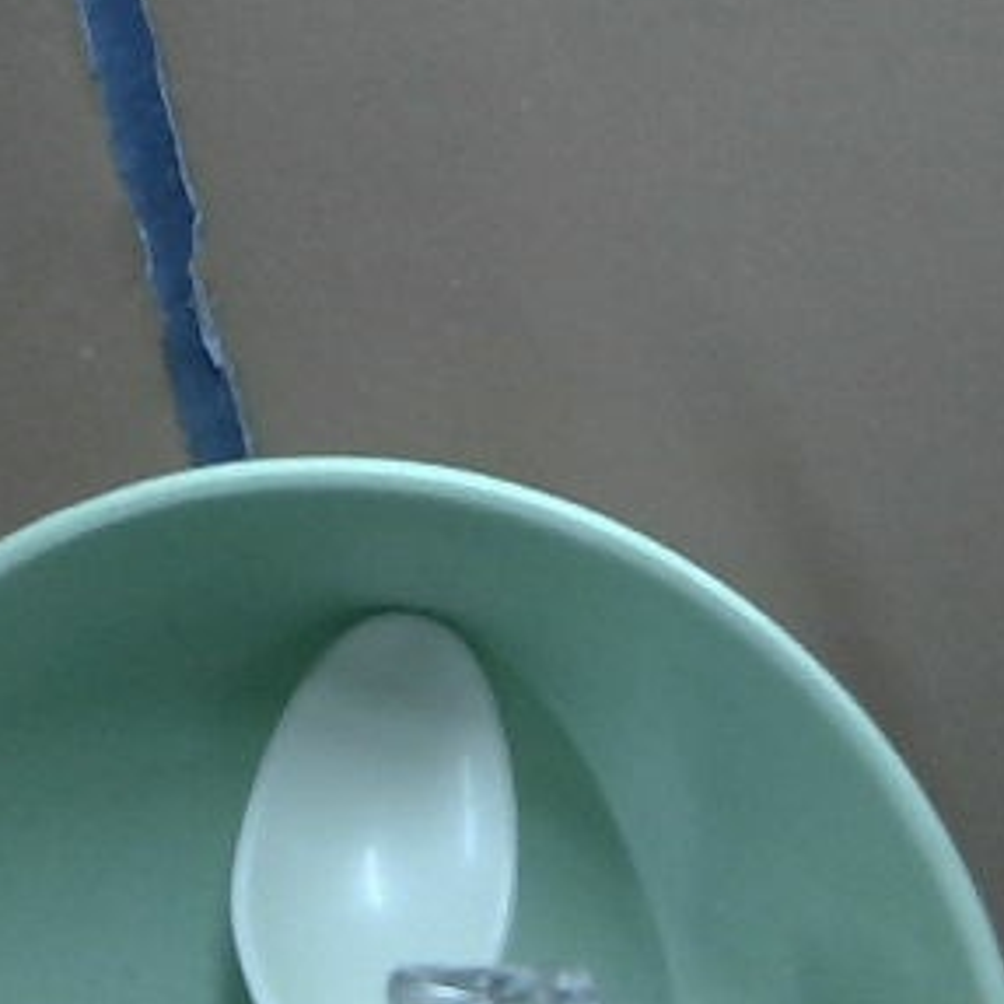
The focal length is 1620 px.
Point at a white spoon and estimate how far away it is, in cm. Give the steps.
Pixel: (372, 869)
Edge pixels: (232, 879), (512, 879)
Size in the image = 512 - 232 = 280 px
Physical size ≈ 3.4 cm
Depth = focal length × physical size / size in the image = 1620 × 3.4 / 280 = 19.7 cm
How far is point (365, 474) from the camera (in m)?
0.173
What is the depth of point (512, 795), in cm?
20.0
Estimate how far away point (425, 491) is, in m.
0.174
